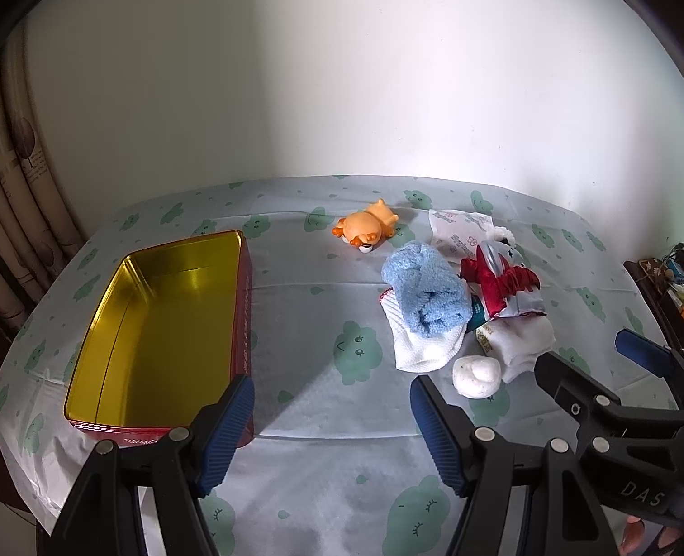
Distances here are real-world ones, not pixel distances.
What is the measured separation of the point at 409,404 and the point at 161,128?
0.636 metres

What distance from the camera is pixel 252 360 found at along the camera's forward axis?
0.240 meters

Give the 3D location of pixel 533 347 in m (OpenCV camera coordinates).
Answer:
(0.180, 0.060, 0.209)

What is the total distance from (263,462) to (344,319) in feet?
0.509

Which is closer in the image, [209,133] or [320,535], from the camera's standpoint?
[320,535]

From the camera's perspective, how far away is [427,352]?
8.58 inches

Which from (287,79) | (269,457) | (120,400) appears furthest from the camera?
(287,79)

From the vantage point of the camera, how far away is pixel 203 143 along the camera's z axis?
46.3cm

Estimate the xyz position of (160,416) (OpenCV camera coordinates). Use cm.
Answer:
(-17.0, 12.6, 19.6)

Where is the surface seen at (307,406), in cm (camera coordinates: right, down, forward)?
(-2.8, 10.4, 20.6)

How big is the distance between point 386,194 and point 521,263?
27.3 cm

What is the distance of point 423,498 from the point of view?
0.147 meters

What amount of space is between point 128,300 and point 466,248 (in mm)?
421

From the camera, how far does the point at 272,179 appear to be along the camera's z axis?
0.521m

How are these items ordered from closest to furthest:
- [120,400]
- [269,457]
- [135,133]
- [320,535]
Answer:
[320,535], [269,457], [120,400], [135,133]

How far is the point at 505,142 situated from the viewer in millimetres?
432

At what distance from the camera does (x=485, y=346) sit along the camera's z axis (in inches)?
9.22

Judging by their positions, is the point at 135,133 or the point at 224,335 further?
the point at 135,133

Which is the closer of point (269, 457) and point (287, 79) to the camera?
point (269, 457)

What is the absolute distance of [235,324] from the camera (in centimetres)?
20.7

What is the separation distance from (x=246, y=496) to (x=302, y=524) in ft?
0.151

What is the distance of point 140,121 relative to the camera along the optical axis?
1.327 feet

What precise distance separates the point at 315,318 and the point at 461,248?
180 millimetres
